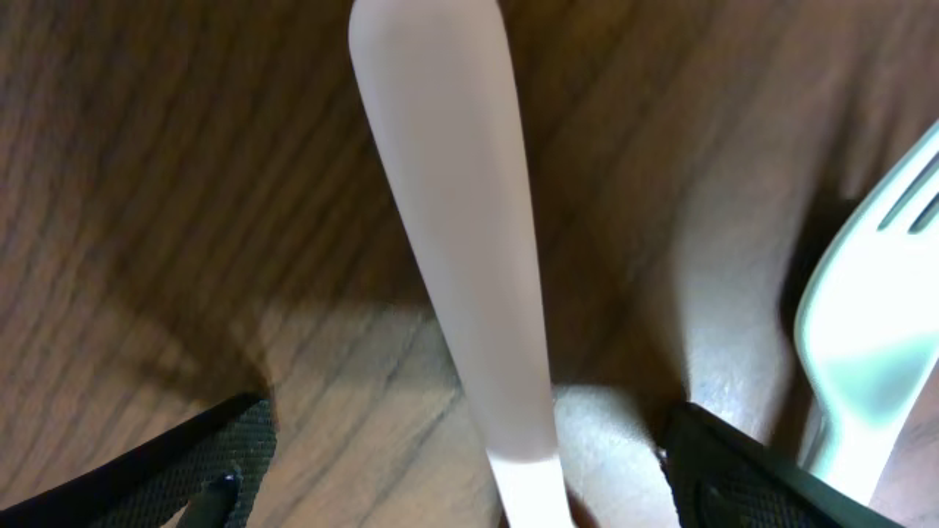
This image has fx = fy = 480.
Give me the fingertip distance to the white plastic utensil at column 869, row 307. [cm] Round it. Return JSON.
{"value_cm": 8}
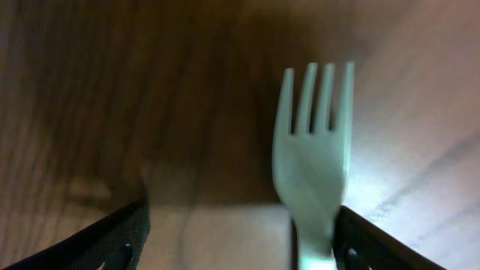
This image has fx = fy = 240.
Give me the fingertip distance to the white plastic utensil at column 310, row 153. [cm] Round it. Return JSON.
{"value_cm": 4}
